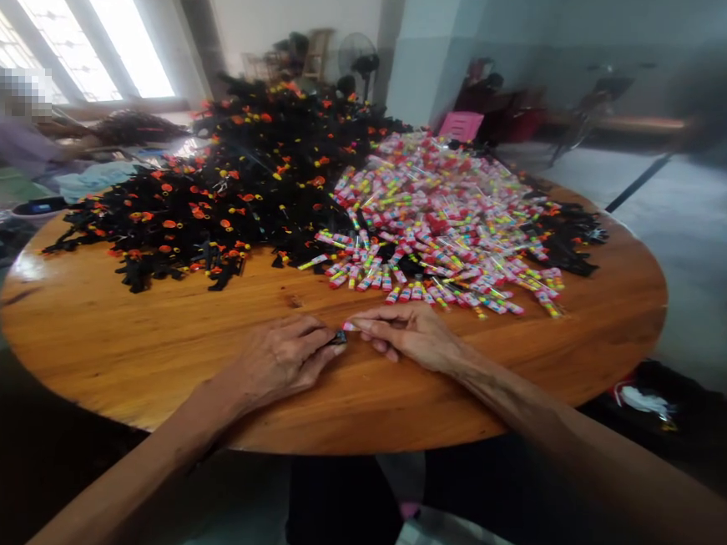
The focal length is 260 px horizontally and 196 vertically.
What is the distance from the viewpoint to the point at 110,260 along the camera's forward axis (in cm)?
41.8

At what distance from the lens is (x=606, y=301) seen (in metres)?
0.415

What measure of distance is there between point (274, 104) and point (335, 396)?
1.833ft

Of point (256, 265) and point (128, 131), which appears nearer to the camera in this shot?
point (256, 265)

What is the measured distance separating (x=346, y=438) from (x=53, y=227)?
76.1cm

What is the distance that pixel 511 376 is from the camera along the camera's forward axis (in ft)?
0.802

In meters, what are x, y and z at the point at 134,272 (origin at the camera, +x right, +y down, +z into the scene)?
(-0.355, 0.000, 0.364)

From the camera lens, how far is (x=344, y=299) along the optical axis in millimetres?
374

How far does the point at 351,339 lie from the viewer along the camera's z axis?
0.323 metres

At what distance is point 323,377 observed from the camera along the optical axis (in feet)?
0.932

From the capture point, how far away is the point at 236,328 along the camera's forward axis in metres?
0.320

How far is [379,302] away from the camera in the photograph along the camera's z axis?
0.372m

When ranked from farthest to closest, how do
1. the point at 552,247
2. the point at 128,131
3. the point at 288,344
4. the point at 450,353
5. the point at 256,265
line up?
the point at 128,131 → the point at 552,247 → the point at 256,265 → the point at 450,353 → the point at 288,344

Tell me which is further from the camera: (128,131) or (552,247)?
(128,131)

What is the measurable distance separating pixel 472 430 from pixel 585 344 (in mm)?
204

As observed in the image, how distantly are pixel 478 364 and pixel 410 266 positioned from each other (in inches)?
8.32

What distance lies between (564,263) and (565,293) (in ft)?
0.279

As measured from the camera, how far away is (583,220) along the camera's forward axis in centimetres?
62.1

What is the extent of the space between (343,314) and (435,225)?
0.751ft

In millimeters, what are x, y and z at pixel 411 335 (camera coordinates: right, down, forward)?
(44, 80, 251)

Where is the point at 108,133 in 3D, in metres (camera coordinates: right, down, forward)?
(-1.893, -1.368, 1.767)

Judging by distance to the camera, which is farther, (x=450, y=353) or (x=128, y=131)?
(x=128, y=131)

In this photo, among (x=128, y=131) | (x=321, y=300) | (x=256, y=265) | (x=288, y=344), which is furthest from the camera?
(x=128, y=131)
